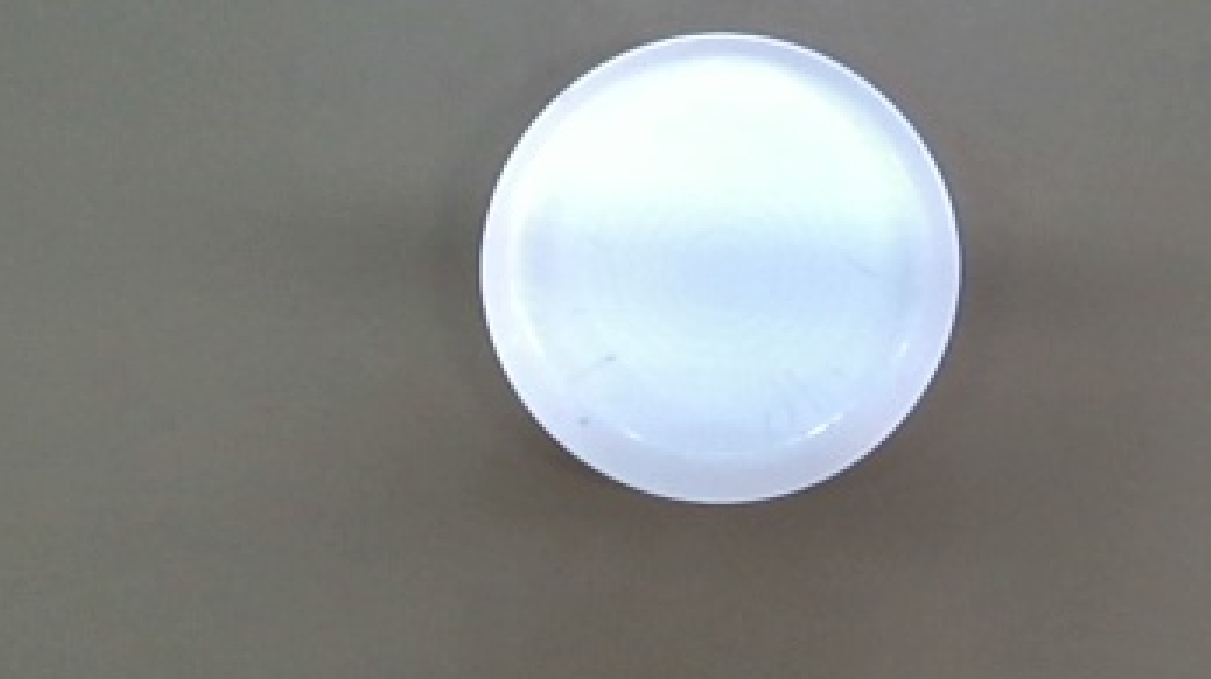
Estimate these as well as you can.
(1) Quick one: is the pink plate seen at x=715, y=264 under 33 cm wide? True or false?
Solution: true
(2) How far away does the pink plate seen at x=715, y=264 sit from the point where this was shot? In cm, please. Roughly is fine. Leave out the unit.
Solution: 54
